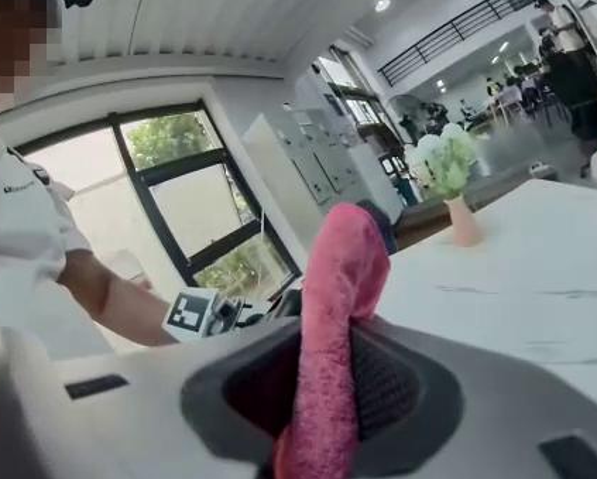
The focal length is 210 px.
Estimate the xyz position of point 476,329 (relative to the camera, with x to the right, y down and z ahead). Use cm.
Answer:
(26.8, 15.1, 25.6)

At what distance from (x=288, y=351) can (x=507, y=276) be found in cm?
42.5

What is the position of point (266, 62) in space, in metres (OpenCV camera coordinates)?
(-0.496, -2.284, 2.236)

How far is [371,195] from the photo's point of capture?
87.77 inches

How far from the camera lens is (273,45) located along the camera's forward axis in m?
1.991

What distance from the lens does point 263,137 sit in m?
1.685

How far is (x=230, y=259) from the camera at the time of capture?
2.056 m

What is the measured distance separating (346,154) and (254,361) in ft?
7.636

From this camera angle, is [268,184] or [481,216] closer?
[481,216]

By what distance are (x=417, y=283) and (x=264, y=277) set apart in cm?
190.5

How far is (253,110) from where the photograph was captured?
2065mm

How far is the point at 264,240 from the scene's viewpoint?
227.4cm

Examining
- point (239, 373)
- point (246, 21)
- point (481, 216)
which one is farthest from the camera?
point (246, 21)

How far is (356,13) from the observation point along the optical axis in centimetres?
151.7

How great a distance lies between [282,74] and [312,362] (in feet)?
10.779

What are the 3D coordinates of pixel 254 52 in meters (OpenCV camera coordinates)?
(-0.604, -2.220, 2.001)

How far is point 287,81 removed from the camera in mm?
2551

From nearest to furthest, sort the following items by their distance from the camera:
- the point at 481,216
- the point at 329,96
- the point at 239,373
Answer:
the point at 239,373, the point at 481,216, the point at 329,96

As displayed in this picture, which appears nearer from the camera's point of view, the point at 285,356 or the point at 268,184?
the point at 285,356

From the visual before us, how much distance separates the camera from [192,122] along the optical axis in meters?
1.997

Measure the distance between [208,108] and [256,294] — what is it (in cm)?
202.2

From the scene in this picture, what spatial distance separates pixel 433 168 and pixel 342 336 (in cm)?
49.1

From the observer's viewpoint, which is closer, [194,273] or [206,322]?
[206,322]
